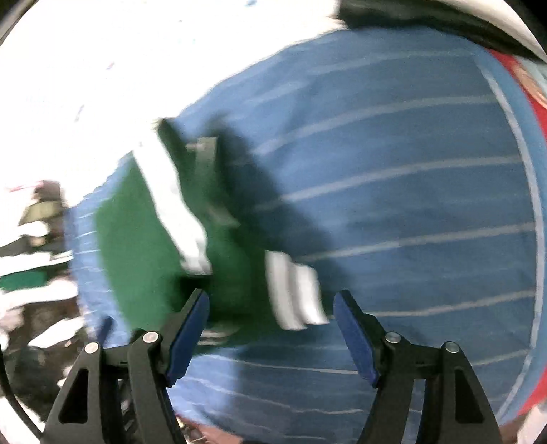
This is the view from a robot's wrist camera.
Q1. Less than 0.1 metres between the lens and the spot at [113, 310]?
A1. No

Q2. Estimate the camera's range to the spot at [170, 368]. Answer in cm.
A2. 5.8

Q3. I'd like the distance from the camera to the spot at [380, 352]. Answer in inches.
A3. 2.5

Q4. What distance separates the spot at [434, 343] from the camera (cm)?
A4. 13.7

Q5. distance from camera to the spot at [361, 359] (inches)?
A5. 2.8

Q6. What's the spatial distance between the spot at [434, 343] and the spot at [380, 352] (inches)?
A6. 5.7

